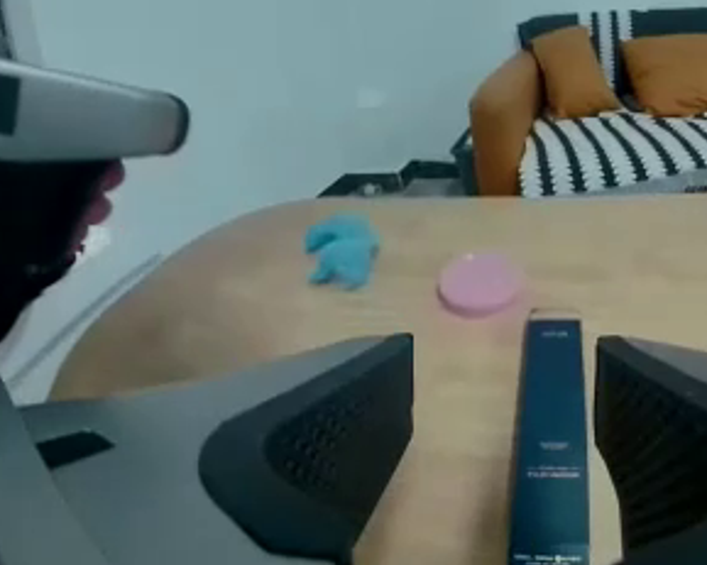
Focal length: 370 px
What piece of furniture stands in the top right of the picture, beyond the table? A sofa
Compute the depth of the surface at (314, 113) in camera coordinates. 55.9 inches
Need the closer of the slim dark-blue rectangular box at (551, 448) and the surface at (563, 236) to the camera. the slim dark-blue rectangular box at (551, 448)
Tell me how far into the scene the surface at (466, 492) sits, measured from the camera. 8.8 inches
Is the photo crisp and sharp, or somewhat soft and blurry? The photo is somewhat soft and blurry, with little fine detail.
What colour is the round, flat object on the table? The round, flat object is pink.
